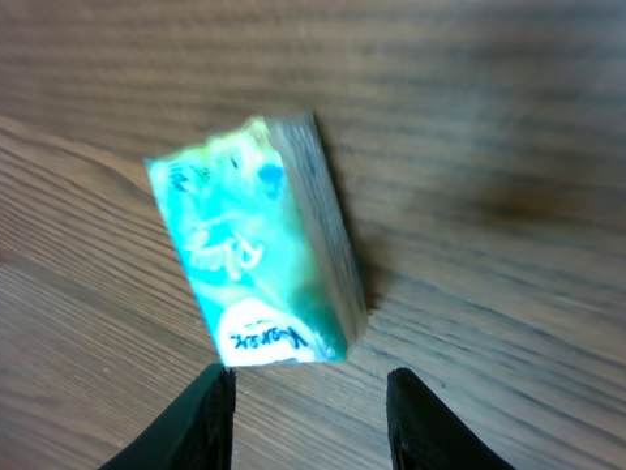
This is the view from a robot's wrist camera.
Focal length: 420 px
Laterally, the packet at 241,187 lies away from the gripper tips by 0.022 m left.
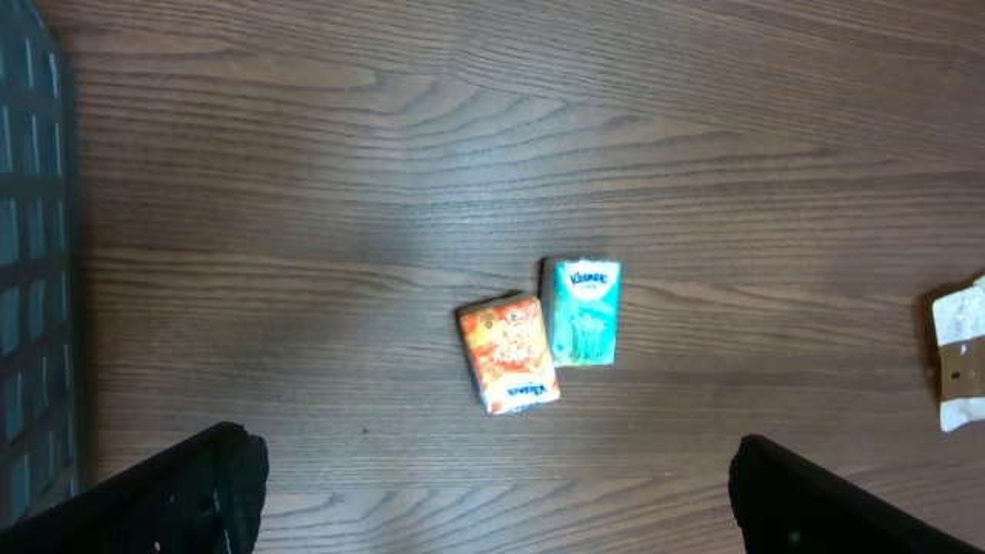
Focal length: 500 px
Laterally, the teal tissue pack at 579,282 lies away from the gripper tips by 0.057 m right.
